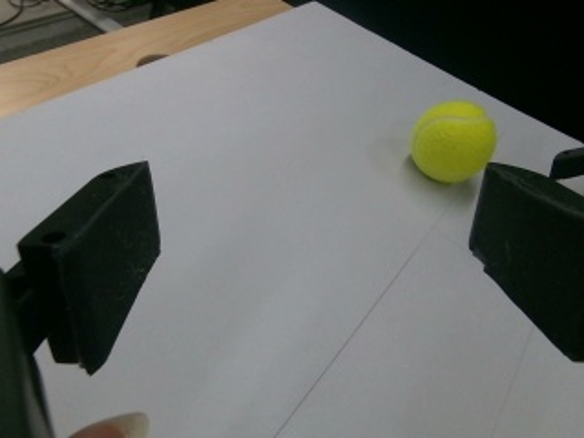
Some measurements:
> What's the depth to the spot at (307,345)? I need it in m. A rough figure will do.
0.23
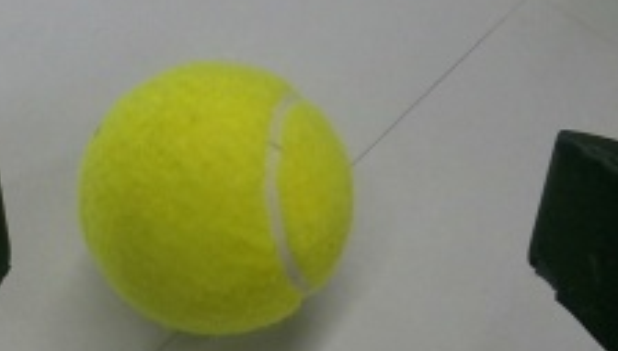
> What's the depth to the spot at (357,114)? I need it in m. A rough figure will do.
0.22
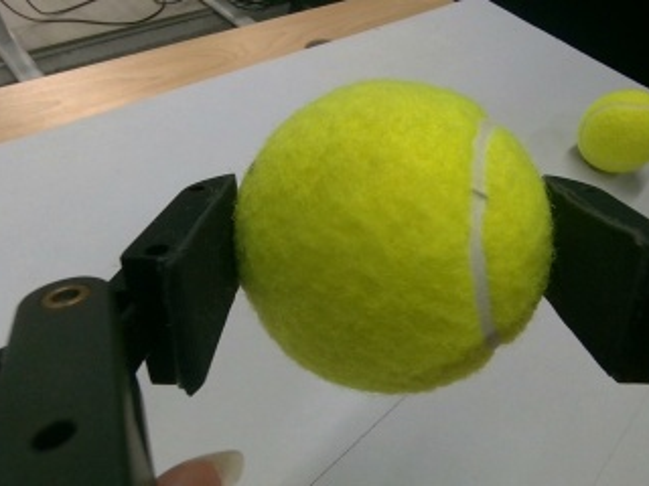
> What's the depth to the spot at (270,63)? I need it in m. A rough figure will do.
0.41
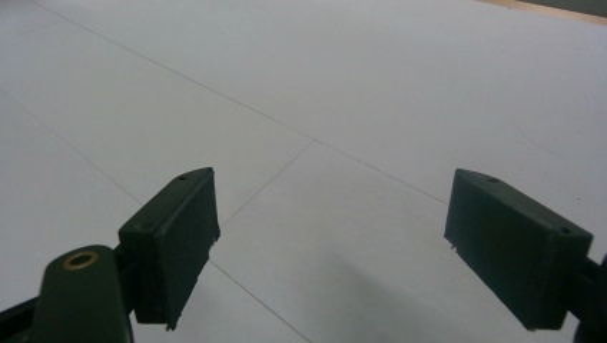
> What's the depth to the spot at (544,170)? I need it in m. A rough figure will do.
0.18
